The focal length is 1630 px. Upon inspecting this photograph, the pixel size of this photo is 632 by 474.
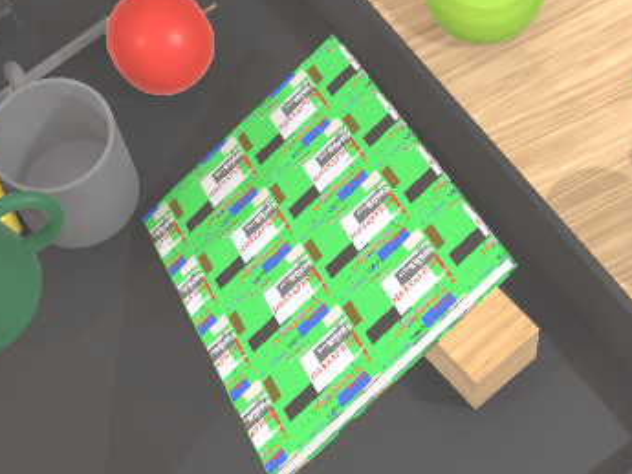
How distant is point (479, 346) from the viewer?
2.954 feet

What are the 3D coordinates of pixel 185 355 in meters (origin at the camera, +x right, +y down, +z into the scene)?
(-0.077, 0.070, 0.964)

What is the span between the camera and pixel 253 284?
2.938 feet

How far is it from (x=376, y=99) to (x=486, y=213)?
120 millimetres

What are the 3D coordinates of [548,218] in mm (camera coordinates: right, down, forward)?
(130, -10, 901)

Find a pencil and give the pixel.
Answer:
[46,66]

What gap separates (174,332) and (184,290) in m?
0.05

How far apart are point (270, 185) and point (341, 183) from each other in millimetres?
56

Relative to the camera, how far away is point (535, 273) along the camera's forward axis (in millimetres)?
966

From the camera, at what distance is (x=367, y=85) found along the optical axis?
92.1 cm

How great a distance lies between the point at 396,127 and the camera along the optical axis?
0.89 metres

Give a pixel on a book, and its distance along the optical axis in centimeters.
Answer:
(321, 257), 87.1 centimeters

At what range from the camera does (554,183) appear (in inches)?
39.04

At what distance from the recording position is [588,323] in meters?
0.95

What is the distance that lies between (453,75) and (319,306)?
0.24 m

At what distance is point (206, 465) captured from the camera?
36.85 inches
